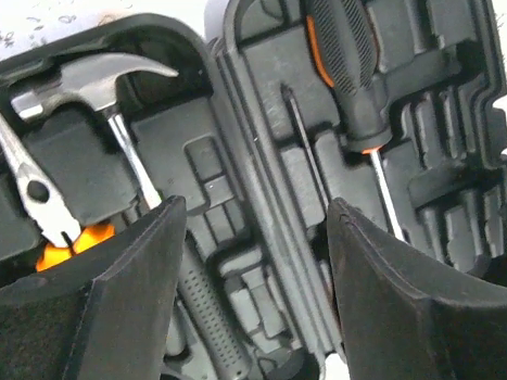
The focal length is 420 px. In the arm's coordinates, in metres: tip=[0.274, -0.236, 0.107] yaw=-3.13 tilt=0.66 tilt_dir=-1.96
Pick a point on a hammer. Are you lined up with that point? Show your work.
Hammer: at (87, 79)
Where the gripper would land if lowered vertically: (215, 153)
Offset right in the picture ≈ -0.058 m
Offset up in the picture ≈ 0.039 m
Picture right, in the arm's axes = (cos(yaw), sin(yaw)) = (cos(-3.13), sin(-3.13)) = (-1.000, -0.012)
Picture up, in the arm's axes = (-sin(yaw), cos(yaw)) = (0.012, -1.000)
Move = offset right × picture right + offset up × picture up = -0.058 × (-1.000, -0.012) + 0.039 × (0.012, -1.000) = (0.058, -0.038) m
Target = tip + move = (0.274, -0.236) + (0.058, -0.038) = (0.332, -0.274) m
Distance to move = √(0.058² + (-0.038)²) = 0.069 m
Lined up (within 0.02 m)? 0.069 ≥ 0.02, so no
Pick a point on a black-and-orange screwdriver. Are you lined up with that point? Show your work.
Black-and-orange screwdriver: at (341, 33)
Where the gripper would land if lowered vertically: (215, 153)
Offset right in the picture ≈ 0.063 m
Offset up in the picture ≈ 0.059 m
Picture right, in the arm's axes = (cos(yaw), sin(yaw)) = (cos(-3.13), sin(-3.13)) = (-1.000, -0.012)
Picture up, in the arm's axes = (-sin(yaw), cos(yaw)) = (0.012, -1.000)
Move = offset right × picture right + offset up × picture up = 0.063 × (-1.000, -0.012) + 0.059 × (0.012, -1.000) = (-0.062, -0.060) m
Target = tip + move = (0.274, -0.236) + (-0.062, -0.060) = (0.212, -0.296) m
Distance to move = √((-0.062)² + (-0.060)²) = 0.086 m
Lined up (within 0.02 m)? 0.086 ≥ 0.02, so no
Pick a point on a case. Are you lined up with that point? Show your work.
Case: at (254, 331)
Where the gripper would land if lowered vertically: (215, 153)
Offset right in the picture ≈ 0.021 m
Offset up in the picture ≈ -0.116 m
Picture right, in the arm's axes = (cos(yaw), sin(yaw)) = (cos(-3.13), sin(-3.13)) = (-1.000, -0.012)
Picture up, in the arm's axes = (-sin(yaw), cos(yaw)) = (0.012, -1.000)
Move = offset right × picture right + offset up × picture up = 0.021 × (-1.000, -0.012) + (-0.116) × (0.012, -1.000) = (-0.022, 0.116) m
Target = tip + move = (0.274, -0.236) + (-0.022, 0.116) = (0.252, -0.120) m
Distance to move = √((-0.022)² + 0.116²) = 0.118 m
Lined up (within 0.02 m)? 0.118 ≥ 0.02, so no
